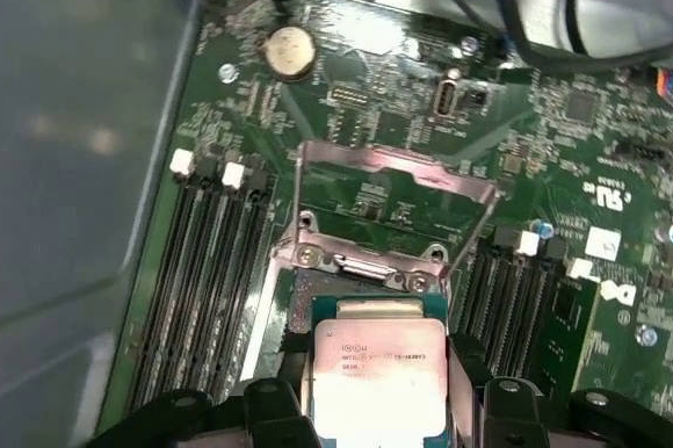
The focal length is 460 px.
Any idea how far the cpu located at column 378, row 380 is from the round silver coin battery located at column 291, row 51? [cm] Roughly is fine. 13cm
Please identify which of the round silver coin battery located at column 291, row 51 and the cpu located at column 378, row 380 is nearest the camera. the cpu
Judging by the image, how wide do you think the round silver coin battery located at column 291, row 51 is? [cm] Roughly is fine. 2cm
